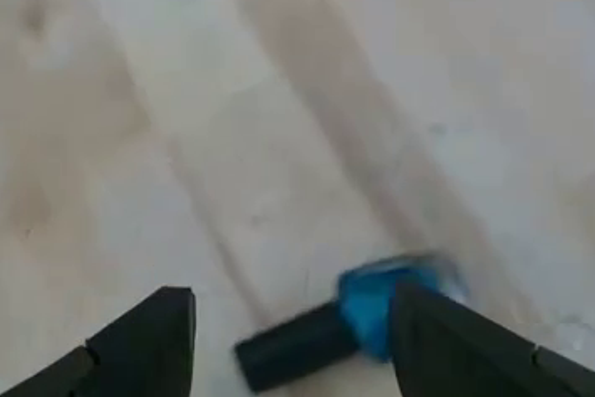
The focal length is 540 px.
Along its own axes, the gripper should go toward the blue nail polish bottle located at <372, 310> by 2.5 cm right and 2.1 cm down.
The distance separating the dark cap located at <284, 354> from the fingertips is 4.4 cm.
The approach-axis offset between the TCP and the blue nail polish bottle located at <372, 310> is 2.9 cm.
